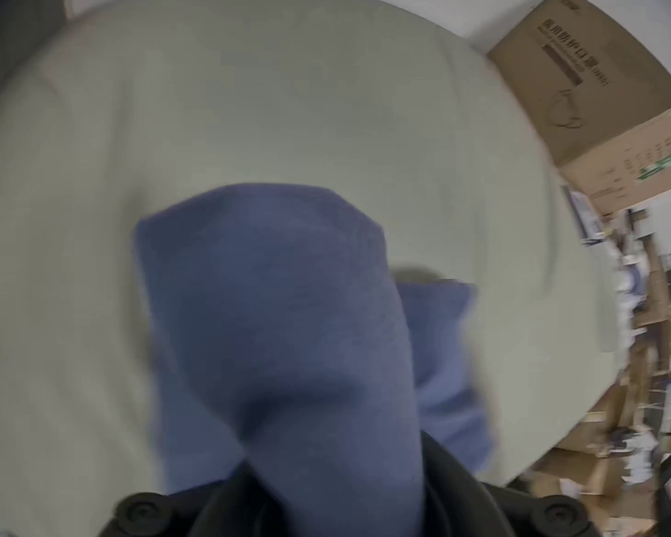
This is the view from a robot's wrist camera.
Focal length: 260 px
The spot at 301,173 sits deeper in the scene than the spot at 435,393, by three centimetres.
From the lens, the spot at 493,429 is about twenty-two centimetres away.
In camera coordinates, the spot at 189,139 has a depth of twenty centimetres.
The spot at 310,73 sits twenty-eight centimetres from the camera.
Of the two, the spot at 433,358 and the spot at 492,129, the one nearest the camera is the spot at 433,358.
